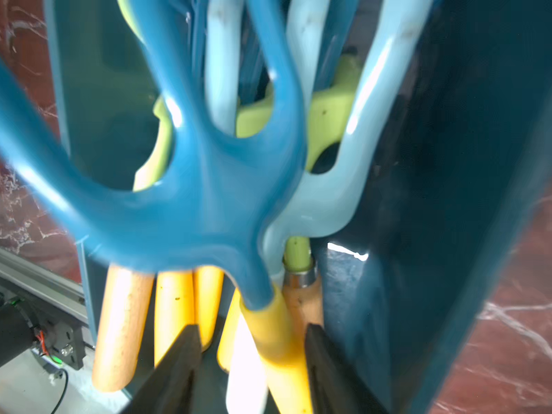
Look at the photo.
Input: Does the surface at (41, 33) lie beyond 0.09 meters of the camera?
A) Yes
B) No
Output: A
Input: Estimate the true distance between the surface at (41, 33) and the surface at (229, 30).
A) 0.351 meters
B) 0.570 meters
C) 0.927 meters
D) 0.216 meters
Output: D
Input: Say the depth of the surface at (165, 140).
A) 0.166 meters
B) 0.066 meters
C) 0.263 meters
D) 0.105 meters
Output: D
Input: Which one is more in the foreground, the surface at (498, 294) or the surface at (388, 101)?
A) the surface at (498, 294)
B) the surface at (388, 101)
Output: B
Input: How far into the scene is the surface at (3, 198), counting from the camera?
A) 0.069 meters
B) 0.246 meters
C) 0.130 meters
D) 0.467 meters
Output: B
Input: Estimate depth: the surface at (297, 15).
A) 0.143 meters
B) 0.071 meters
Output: B
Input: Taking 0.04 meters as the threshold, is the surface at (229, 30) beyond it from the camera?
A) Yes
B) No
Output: A
